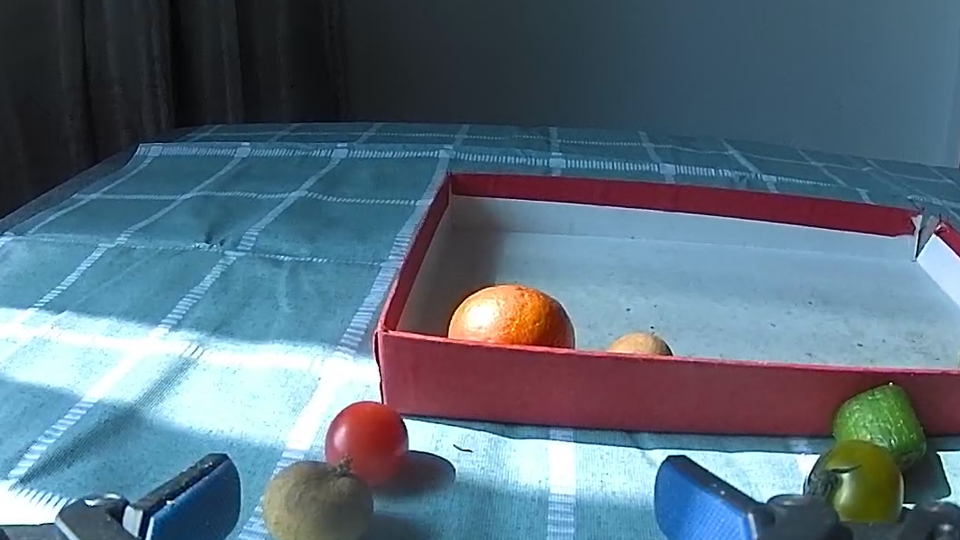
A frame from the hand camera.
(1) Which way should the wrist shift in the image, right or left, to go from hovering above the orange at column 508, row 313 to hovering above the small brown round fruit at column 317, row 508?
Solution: Left.
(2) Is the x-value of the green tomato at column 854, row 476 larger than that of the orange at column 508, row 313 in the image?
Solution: Yes.
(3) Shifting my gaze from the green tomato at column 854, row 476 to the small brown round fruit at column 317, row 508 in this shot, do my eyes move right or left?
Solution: Left.
